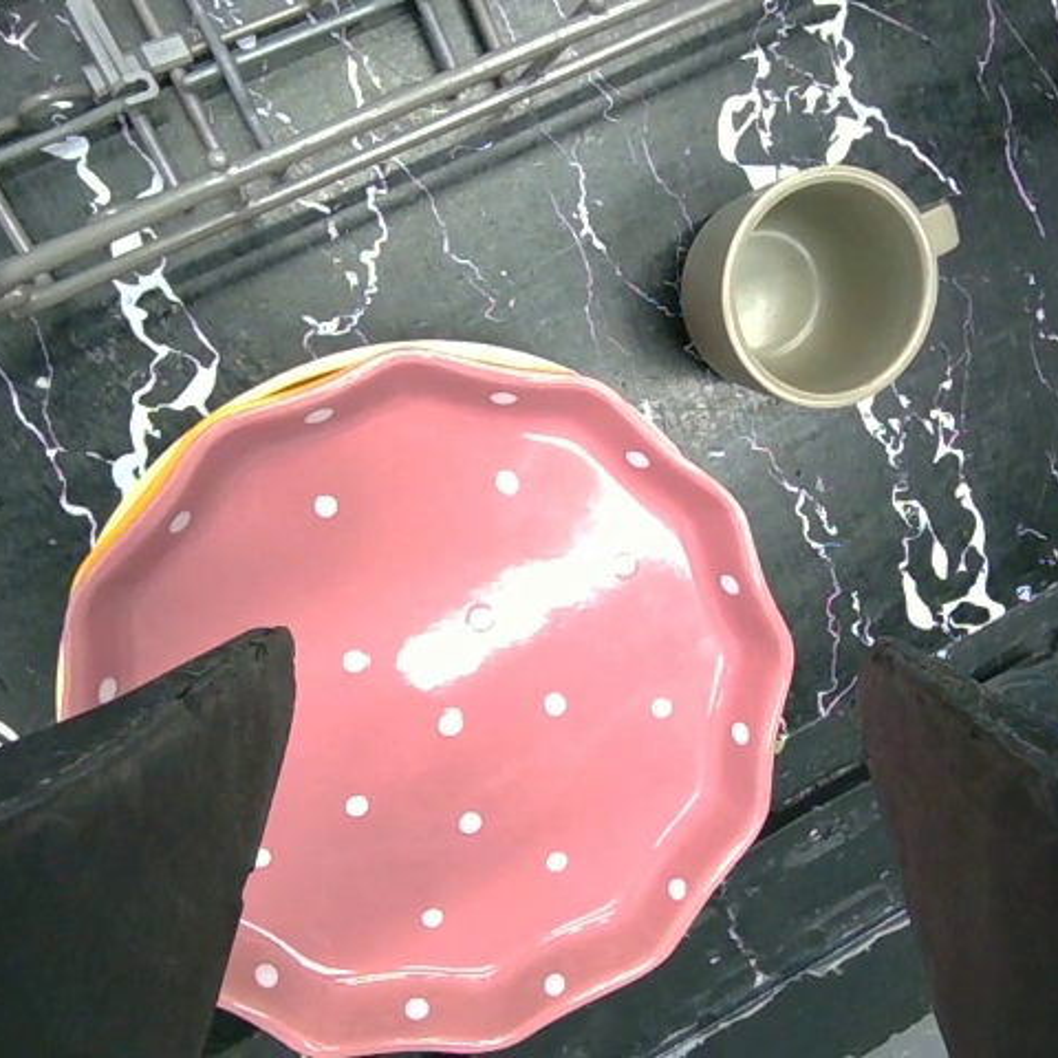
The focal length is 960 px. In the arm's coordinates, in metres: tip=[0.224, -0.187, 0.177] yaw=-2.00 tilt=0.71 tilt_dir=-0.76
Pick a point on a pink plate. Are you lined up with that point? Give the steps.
Pink plate: at (444, 512)
Where the gripper would land if lowered straight down: (461, 513)
Error right in the picture ≈ -0.005 m
Error up in the picture ≈ 0.001 m
Picture right, in the arm's axes = (cos(yaw), sin(yaw)) = (cos(-2.00), sin(-2.00)) = (-0.416, -0.909)
Picture up, in the arm's axes = (-sin(yaw), cos(yaw)) = (0.909, -0.416)
Move = error right × picture right + error up × picture up = -0.005 × (-0.416, -0.909) + 0.001 × (0.909, -0.416) = (0.003, 0.004) m
Goal = tip + move = (0.224, -0.187) + (0.003, 0.004) = (0.227, -0.183) m
Length of the move = √(0.003² + 0.004²) = 0.005 m
Lined up (within 0.02 m)? 0.005 < 0.02, so yes
